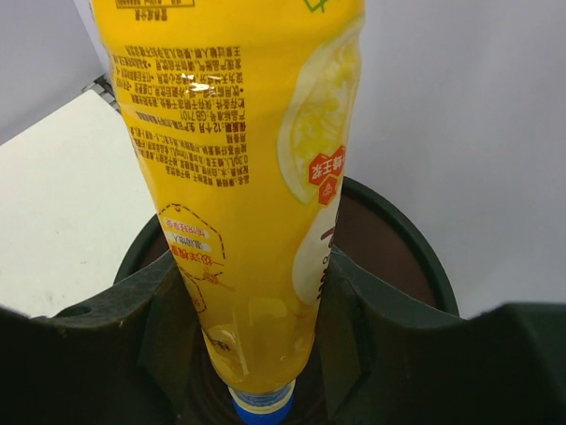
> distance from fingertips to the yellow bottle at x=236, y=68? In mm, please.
97 mm.
